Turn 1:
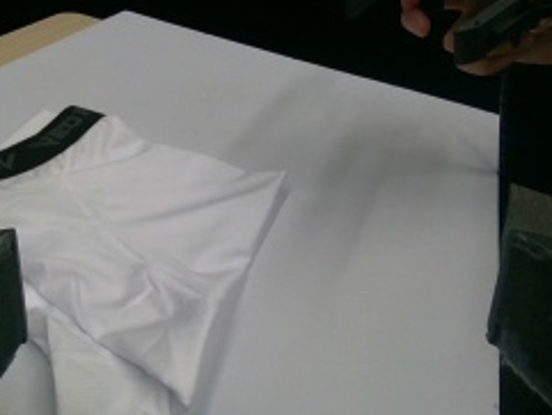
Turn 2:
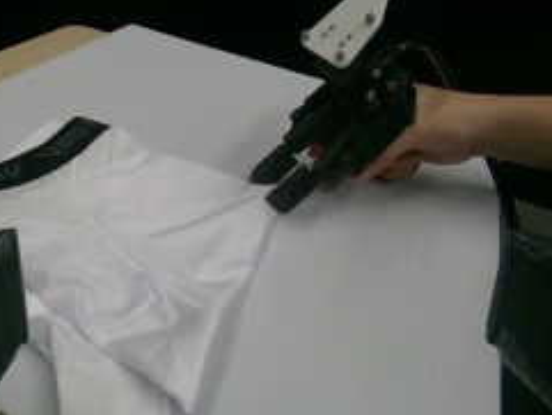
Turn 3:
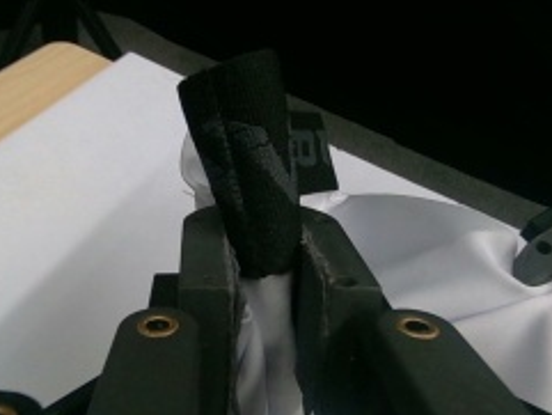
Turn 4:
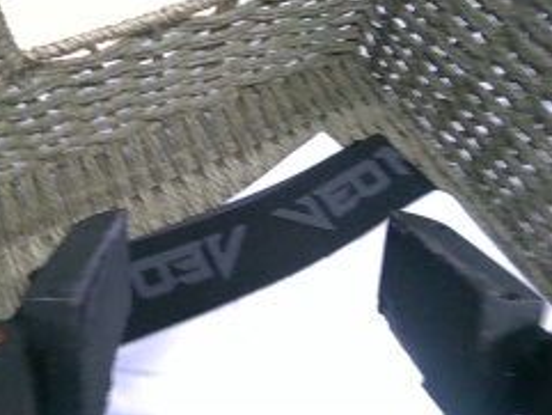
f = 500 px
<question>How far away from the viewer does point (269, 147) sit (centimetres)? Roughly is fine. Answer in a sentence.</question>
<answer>That's 24 cm.</answer>
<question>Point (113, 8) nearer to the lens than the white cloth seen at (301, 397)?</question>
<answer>no</answer>
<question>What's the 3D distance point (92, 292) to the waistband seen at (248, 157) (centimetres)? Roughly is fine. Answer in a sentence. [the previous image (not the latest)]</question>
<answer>That's roughly 28 cm.</answer>
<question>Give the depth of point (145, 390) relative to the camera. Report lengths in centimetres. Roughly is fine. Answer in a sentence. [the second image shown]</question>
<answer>Its depth is about 24 cm.</answer>
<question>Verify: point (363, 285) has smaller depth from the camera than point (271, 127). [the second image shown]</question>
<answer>yes</answer>
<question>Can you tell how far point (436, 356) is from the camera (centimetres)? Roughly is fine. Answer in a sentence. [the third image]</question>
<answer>Its depth is about 7 cm.</answer>
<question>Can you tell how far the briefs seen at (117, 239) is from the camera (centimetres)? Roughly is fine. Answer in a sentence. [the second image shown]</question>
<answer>It's roughly 33 cm from the lens.</answer>
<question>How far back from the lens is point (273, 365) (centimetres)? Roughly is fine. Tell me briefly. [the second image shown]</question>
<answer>28 cm, roughly.</answer>
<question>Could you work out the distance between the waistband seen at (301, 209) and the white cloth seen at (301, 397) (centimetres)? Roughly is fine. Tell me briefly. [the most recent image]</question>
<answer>Straight line: 8 cm.</answer>
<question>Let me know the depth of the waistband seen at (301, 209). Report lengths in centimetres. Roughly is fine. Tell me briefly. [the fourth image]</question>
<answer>Roughly 21 cm.</answer>
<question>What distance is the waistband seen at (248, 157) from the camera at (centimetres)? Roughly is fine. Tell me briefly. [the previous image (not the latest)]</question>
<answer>Maybe 9 cm.</answer>
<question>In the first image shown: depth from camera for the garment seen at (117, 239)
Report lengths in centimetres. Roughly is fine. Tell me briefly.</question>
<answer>Somewhere near 31 cm.</answer>
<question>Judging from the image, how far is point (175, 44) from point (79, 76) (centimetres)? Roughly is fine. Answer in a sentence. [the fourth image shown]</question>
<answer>My estimate is 4 cm.</answer>
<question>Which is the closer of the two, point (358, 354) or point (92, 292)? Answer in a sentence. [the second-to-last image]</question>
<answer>It looks like point (358, 354) is nearer.</answer>
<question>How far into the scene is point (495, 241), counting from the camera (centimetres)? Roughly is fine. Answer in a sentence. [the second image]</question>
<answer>That's 42 cm.</answer>
